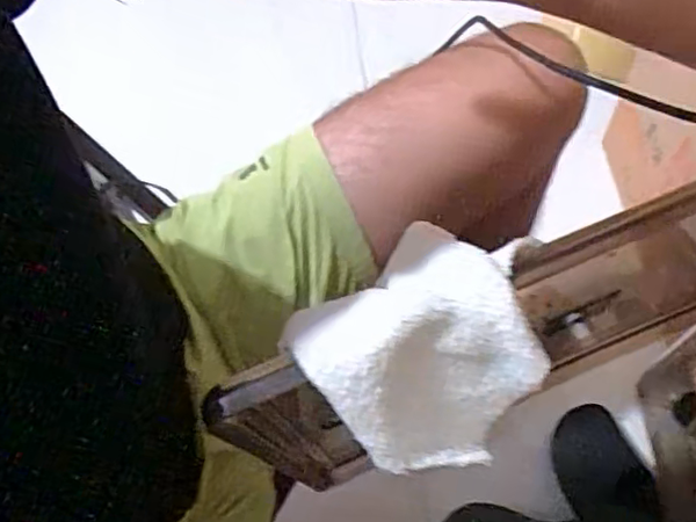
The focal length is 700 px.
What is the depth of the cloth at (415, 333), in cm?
28.8
